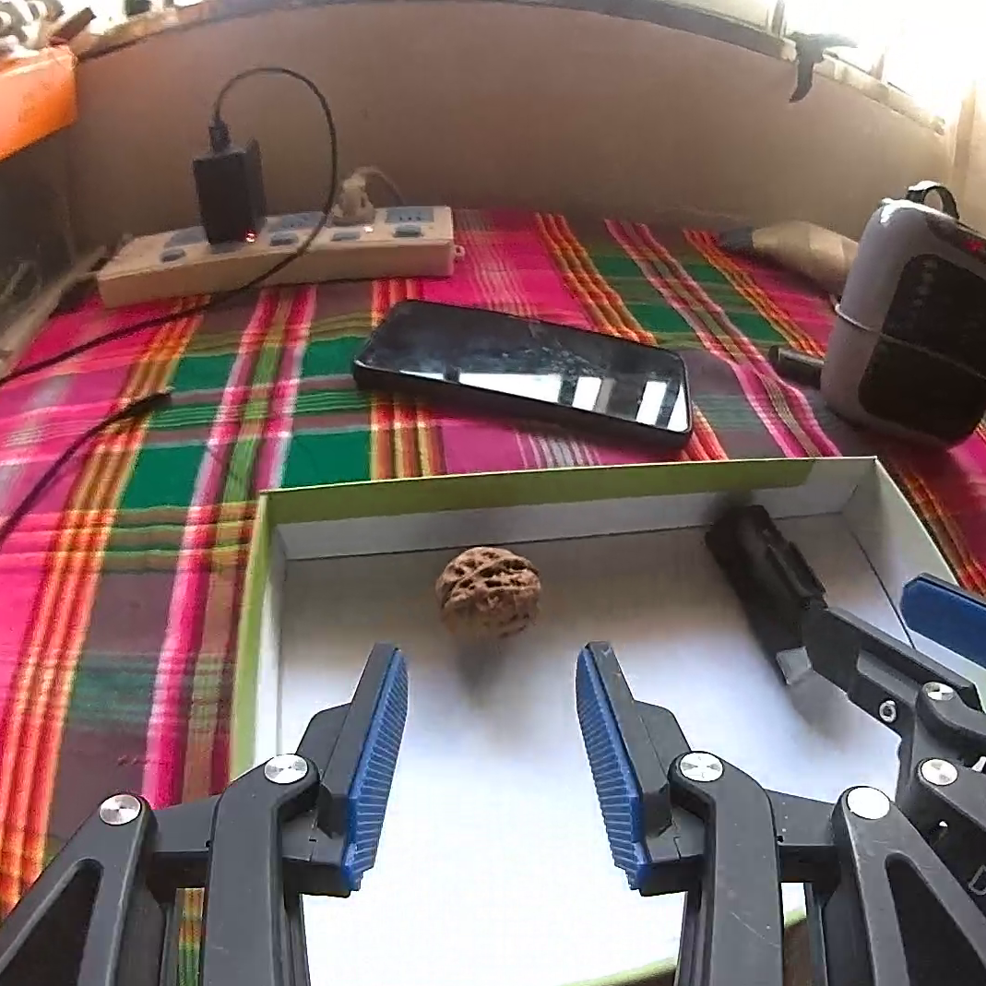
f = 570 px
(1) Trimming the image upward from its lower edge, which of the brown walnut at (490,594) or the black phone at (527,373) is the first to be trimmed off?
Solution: the brown walnut
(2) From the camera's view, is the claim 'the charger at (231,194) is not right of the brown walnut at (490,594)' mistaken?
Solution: no
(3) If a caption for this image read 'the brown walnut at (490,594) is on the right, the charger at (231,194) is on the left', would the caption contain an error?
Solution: no
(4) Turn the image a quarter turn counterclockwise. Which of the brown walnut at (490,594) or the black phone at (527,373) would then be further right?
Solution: the brown walnut
